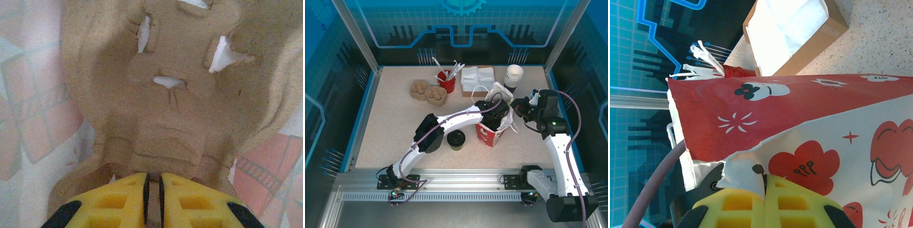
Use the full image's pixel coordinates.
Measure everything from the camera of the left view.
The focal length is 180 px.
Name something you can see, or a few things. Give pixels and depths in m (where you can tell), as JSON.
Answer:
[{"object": "bag", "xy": [33, 119]}, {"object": "brown pulp cup carrier", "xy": [179, 95], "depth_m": 0.096}]

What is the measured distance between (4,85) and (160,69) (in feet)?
0.34

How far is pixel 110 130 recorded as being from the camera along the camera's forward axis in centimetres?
9.2

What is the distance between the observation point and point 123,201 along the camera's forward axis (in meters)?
0.07

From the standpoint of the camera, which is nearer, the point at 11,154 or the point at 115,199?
the point at 115,199

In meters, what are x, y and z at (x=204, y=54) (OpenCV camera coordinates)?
(0.028, -0.031, 0.097)

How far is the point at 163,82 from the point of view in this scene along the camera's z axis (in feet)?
0.34

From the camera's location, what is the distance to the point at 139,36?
0.10m

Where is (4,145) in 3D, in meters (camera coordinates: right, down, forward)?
(-0.101, 0.021, 0.125)

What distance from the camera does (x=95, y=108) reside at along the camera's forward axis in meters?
0.09

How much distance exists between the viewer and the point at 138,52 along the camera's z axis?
9.9 cm

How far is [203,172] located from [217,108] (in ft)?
0.11

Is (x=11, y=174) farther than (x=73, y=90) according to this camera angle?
Yes

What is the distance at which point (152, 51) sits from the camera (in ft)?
0.32

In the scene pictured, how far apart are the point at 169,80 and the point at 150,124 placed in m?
0.03

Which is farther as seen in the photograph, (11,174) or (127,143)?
(11,174)

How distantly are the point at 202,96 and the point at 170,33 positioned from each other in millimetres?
37

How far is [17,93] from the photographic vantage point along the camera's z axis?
121 millimetres
